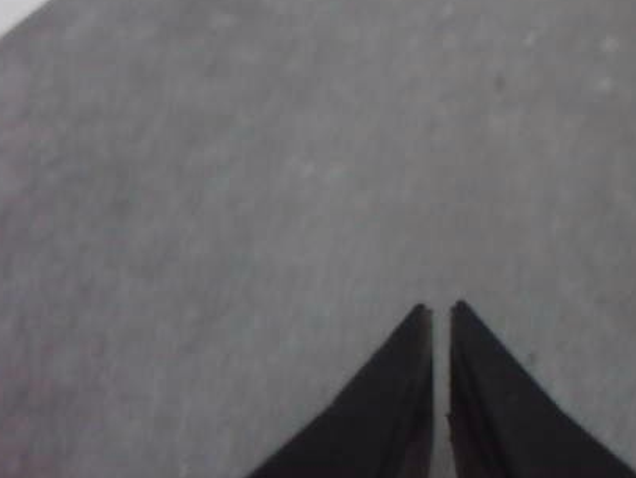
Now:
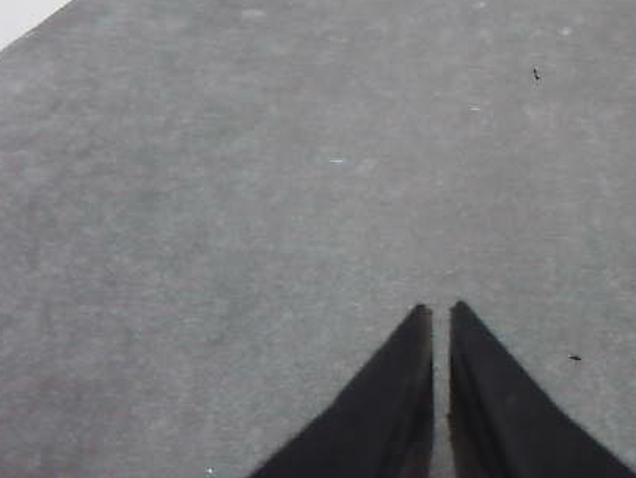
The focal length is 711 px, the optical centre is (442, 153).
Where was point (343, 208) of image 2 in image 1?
[311, 216]
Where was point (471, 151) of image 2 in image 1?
[437, 159]
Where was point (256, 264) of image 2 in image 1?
[227, 272]
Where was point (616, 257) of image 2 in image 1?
[573, 261]
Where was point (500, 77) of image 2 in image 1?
[465, 85]
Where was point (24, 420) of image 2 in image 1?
[2, 426]
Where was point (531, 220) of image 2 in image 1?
[493, 226]
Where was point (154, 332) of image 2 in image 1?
[128, 339]
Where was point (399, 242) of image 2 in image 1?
[366, 249]
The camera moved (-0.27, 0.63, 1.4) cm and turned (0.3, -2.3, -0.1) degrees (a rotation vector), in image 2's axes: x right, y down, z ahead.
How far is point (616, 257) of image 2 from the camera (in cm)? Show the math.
Match in image 1: (573, 261)
Lens distortion: small
Without the rotation = (573, 261) rotated by (-0.3, 2.3, 0.1) degrees = (603, 266)
Parallax in x = 603 − 616 = -13 px
Pixels from centre = 603 − 442 = 161 px
Depth = (focal length × move right − pixels from centre × move ahead) ÷ parallax = (711 × (-0.27) − 161 × 1.4) ÷ (-13) = (-191.97 − 225.4) ÷ (-13) = -417.37 ÷ (-13) = 32.1 cm
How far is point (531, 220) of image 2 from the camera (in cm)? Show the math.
Match in image 1: (493, 226)
Lens distortion: small
Without the rotation = (493, 226) rotated by (-0.3, 2.3, 0.1) degrees = (522, 230)
Parallax in y = 230 − 220 = 10 px
Pixels from centre = 230 − 153 = 77 px
Depth = (focal length × move down − pixels from centre × move ahead) ÷ parallax = (711 × 0.63 − 77 × 1.4) ÷ 10 = (447.93 − 107.8) ÷ 10 = 340.13 ÷ 10 = 34.0 cm
